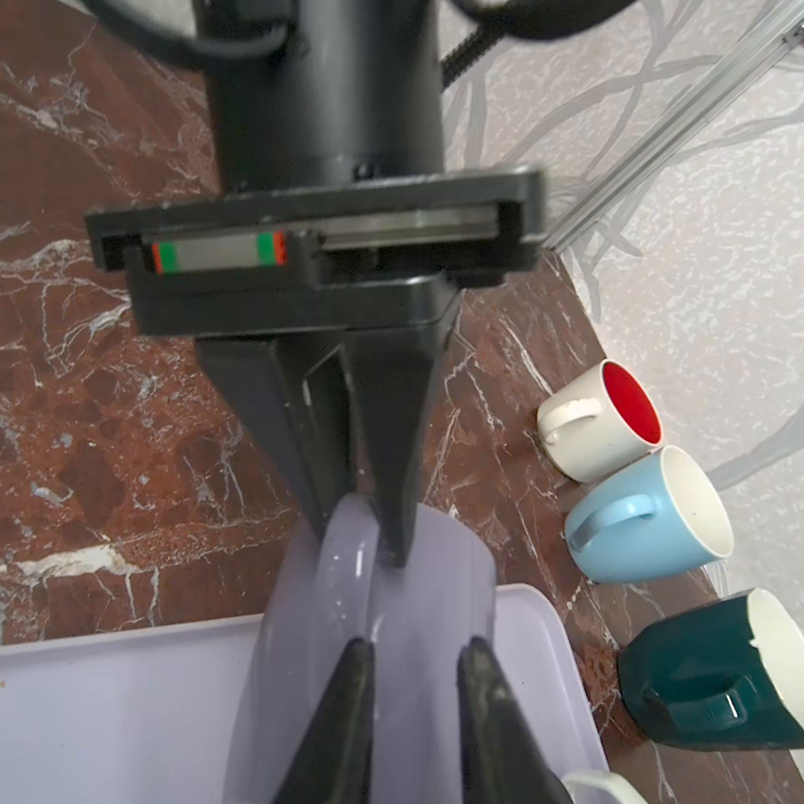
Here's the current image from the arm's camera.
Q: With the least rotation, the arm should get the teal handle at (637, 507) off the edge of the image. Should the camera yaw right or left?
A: left
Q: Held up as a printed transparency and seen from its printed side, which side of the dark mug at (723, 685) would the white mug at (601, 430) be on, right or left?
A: left
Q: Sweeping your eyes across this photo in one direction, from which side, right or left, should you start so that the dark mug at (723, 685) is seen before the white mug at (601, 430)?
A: right
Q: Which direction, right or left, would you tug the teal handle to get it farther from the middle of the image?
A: right
